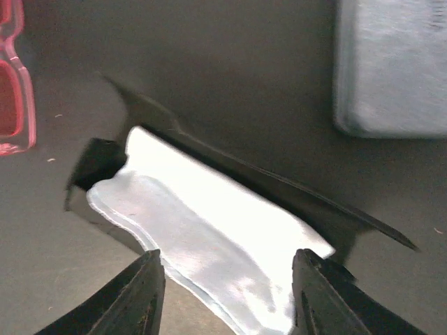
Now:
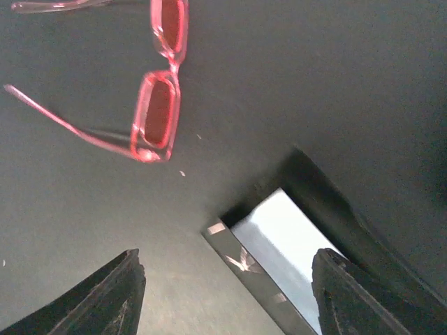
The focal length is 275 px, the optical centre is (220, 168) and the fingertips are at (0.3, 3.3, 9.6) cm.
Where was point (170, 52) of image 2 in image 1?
out of view
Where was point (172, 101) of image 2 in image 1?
[17, 82]
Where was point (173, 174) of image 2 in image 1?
[41, 164]
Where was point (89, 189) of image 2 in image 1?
out of view
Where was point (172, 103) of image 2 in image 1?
[16, 84]
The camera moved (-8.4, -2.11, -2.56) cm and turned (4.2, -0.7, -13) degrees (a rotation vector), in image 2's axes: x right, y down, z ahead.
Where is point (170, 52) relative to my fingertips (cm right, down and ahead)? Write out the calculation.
Match in image 1: out of view, so can't triangulate
Depth by eye ≈ 20.8 cm
Right of the camera = (x − centre x) × depth ÷ focal length = (170 − 220) × 20.8 ÷ 275 = -3.8 cm
Down from the camera = (y − centre y) × depth ÷ focal length = (52 − 168) × 20.8 ÷ 275 = -8.8 cm
From the fingertips = (right, down, depth) − fingertips = (-3.8, -8.8, 20.8) − (0.3, 3.3, 9.6) = (-4.1, -12.1, 11.2) cm
Would the fingertips close on that exact spot? no
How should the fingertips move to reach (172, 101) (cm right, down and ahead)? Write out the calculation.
Match in image 1: (17, 82)
Lens distortion: small
Without the rotation = (17, 82) rotated by (-4.2, 0.7, 13) degrees = (49, 63)
Parallax in x = 49 − 172 = -123 px
Pixels from centre = 49 − 220 = -171 px
Depth = (focal length × move right − pixels from centre × move ahead) ÷ parallax = (275 × (-8.4) − (-171) × (-2.56)) ÷ (-123) = (-2310 − 437.76) ÷ (-123) = -2747.76 ÷ (-123) = 22.3 cm
Right of the camera = (x − centre x) × depth ÷ focal length = (172 − 220) × 22.3 ÷ 275 = -3.9 cm
Down from the camera = (y − centre y) × depth ÷ focal length = (101 − 168) × 22.3 ÷ 275 = -5.4 cm
From the fingertips = (right, down, depth) − fingertips = (-3.9, -5.4, 22.3) − (0.3, 3.3, 9.6) = (-4.2, -8.7, 12.7) cm
Would the fingertips close on that exact spot? no
